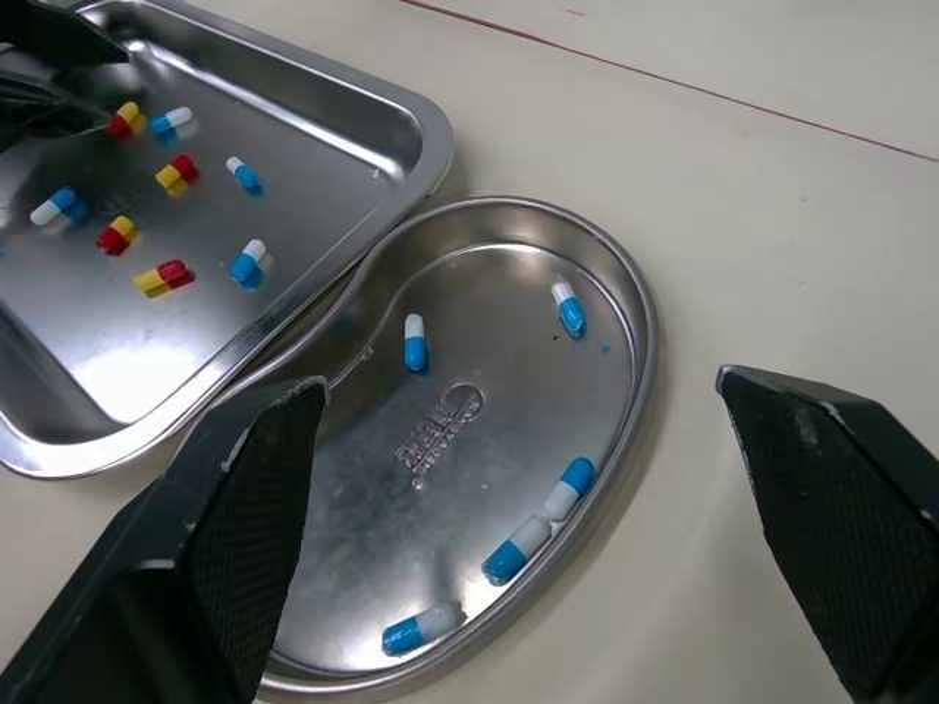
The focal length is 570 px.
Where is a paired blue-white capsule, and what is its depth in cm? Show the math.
Pixel: (421, 629)
Endpoints: (383, 646), (461, 611)
Size in pixels = sqrt((461 - 383)**2 + (646 - 611)**2) = 85 px
Physical size ~ 2.2 cm
Distance = focal length * physical size / size in pixels = 570 * 2.2 / 85 = 14.8 cm
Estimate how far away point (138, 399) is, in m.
0.21
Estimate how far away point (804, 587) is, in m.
0.08
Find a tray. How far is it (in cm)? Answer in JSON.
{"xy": [109, 365], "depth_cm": 22.4}
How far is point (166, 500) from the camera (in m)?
0.06
